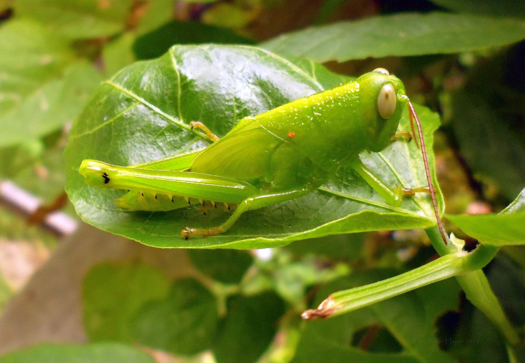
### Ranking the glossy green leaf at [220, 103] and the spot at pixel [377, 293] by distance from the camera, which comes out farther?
the glossy green leaf at [220, 103]

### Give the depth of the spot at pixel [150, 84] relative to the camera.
About 6.9 cm.

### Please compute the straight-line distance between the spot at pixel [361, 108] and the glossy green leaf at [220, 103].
Looks like 2.4 cm.

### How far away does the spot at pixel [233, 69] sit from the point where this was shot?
Looks like 6.9 cm.

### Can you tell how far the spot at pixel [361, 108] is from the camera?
Looks like 6.8 cm.

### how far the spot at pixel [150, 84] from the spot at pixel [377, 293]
I get 5.0 cm.

